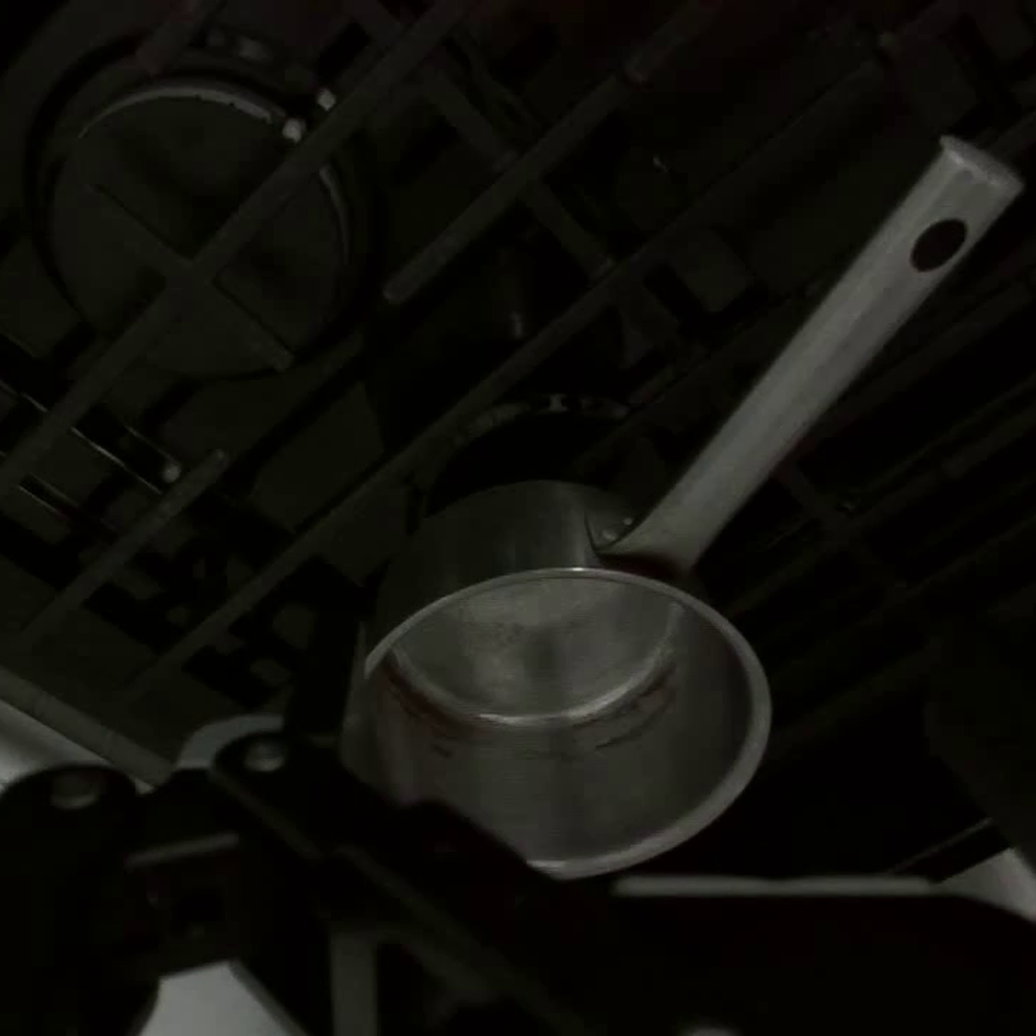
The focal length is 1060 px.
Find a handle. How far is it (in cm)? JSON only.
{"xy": [967, 189], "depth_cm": 23.9}
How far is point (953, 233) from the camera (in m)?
0.246
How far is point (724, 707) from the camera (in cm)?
40.3
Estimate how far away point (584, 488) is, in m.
0.403
